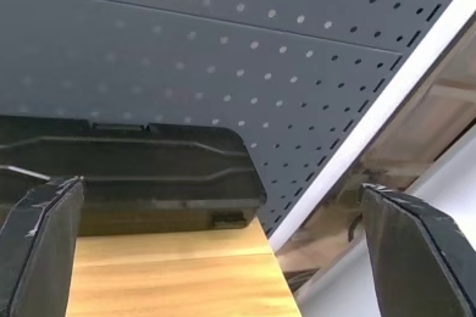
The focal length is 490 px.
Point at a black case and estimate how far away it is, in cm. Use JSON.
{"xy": [111, 177], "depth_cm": 30.9}
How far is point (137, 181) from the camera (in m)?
0.315
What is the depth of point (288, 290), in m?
0.345
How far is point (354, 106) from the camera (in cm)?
40.8
